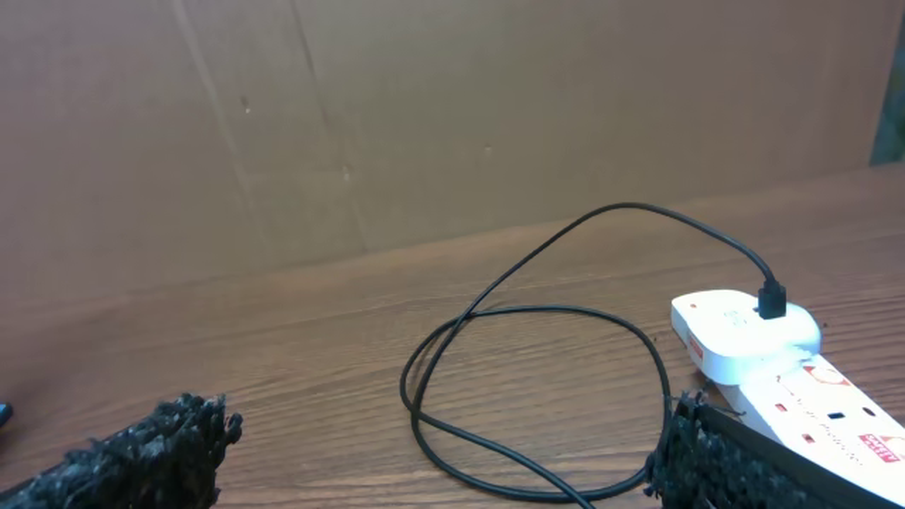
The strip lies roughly 255 mm from the fingertips.
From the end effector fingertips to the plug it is 271 mm.
